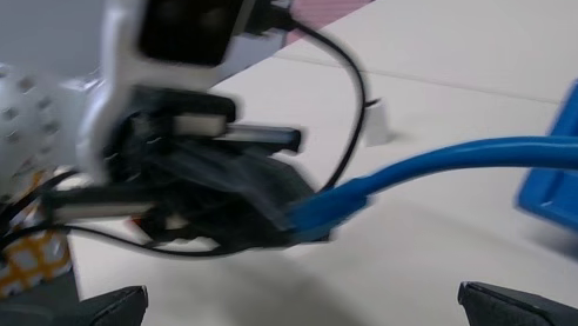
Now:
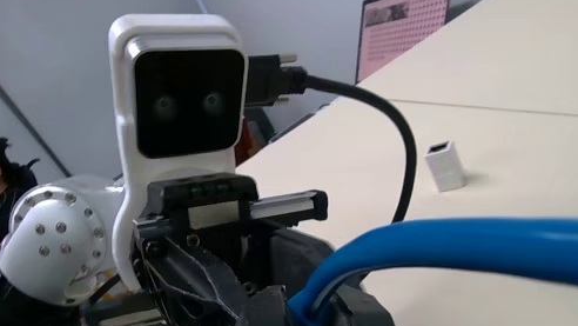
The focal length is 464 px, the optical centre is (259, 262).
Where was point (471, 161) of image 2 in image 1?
[396, 121]
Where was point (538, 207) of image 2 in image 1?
hidden
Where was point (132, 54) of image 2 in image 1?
out of view
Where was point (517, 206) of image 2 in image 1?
hidden
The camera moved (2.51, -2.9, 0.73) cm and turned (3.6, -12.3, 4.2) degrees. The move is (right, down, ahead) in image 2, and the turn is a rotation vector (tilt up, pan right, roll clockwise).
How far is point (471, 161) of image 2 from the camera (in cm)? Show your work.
Match in image 1: (396, 121)
Lens distortion: small
Corrected for the turn = (396, 121) rotated by (-3.6, 12.3, -4.2) degrees = (499, 127)
Disparity in y = 127 − 161 = -34 px
Pixels from centre = 127 − 262 = -135 px
Depth = (focal length × move down − pixels from centre × move ahead) / disparity = (464 × (-2.9) − (-135) × 0.73) / (-34) = (-1345.6 − (-98.55)) / (-34) = -1247.05 / (-34) = 36.7 cm
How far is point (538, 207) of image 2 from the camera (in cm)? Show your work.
Match in image 1: hidden, so can't triangulate
Depth ≈ 28.6 cm
